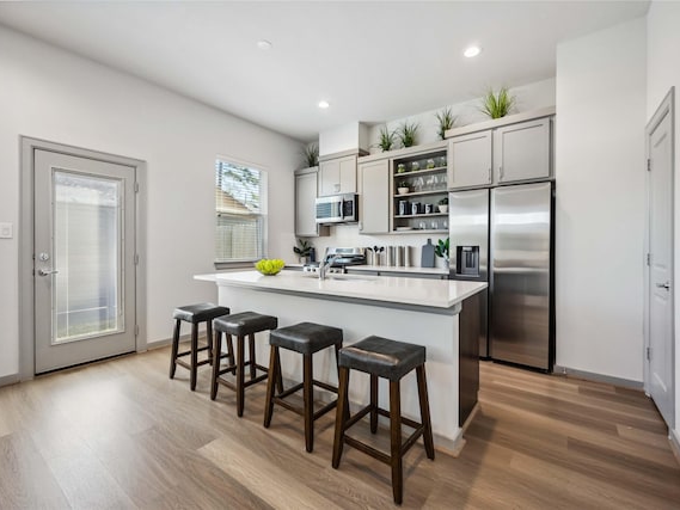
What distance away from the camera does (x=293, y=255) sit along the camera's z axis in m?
5.52

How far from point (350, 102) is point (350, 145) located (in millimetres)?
765

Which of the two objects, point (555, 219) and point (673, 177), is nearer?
point (673, 177)

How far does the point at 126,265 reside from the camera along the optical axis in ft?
11.2

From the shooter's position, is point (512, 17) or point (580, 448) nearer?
point (580, 448)

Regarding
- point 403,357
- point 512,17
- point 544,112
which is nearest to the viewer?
point 403,357

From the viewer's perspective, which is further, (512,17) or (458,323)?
(512,17)

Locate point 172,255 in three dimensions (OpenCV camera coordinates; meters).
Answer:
(-1.99, 0.00, 3.83)

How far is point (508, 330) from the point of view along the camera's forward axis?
10.5 ft

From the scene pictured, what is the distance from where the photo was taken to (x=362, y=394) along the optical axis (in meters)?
2.21

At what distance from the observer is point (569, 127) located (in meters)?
2.92

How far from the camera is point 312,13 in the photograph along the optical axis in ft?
8.29

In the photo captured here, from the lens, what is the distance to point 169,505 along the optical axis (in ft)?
4.78

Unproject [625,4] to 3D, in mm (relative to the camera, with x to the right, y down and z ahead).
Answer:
(2160, -1898, 2453)

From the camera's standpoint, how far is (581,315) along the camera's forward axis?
2.87 meters

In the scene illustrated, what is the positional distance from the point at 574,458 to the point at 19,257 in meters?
4.28

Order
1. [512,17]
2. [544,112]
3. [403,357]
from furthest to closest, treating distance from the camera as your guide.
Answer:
1. [544,112]
2. [512,17]
3. [403,357]

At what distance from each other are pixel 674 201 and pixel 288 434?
2.73m

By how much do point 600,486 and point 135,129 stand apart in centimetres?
468

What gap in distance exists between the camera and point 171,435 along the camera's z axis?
1.99 metres

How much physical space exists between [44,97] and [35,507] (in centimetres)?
318

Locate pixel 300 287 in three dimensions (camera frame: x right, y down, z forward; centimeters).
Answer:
(-27, 22, 221)

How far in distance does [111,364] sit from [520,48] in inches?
194
